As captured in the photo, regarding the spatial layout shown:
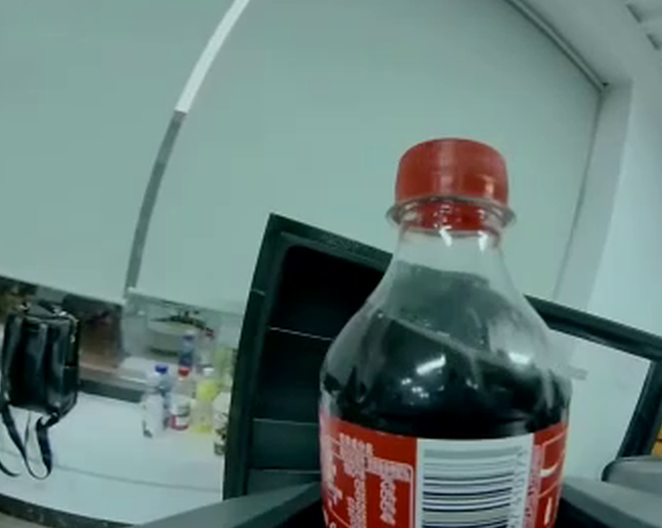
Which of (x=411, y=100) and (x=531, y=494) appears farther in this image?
(x=411, y=100)

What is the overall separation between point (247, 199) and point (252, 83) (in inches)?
14.92

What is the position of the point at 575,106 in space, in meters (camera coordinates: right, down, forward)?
(1.212, -0.940, 1.269)

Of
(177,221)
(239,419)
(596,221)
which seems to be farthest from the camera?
(596,221)

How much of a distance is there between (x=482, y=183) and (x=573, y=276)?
158.0cm

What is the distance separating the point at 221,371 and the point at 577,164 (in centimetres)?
187.5

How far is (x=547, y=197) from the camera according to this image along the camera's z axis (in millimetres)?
1240

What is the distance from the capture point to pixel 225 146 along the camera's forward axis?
0.996 meters

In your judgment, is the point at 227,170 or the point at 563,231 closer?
the point at 227,170

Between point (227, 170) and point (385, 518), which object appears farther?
point (227, 170)

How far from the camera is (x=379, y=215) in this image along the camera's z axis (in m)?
1.106

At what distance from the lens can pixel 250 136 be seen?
1.009 metres

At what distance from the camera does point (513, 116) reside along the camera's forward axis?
1.201 metres

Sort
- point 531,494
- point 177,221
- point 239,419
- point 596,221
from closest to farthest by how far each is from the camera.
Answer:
point 531,494 → point 239,419 → point 177,221 → point 596,221

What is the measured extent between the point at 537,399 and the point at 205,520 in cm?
9.0

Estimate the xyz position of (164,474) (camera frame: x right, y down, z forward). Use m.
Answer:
(-0.536, 0.577, 0.775)

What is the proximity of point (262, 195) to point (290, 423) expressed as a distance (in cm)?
69.0

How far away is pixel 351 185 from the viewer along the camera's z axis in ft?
3.551

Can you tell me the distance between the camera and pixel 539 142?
122.7cm

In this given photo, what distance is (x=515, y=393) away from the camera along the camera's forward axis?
5.3cm

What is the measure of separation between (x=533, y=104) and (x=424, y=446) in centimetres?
168.8

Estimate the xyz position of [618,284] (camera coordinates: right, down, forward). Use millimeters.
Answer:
(1422, 28, 1109)

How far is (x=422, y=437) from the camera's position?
0.177 feet
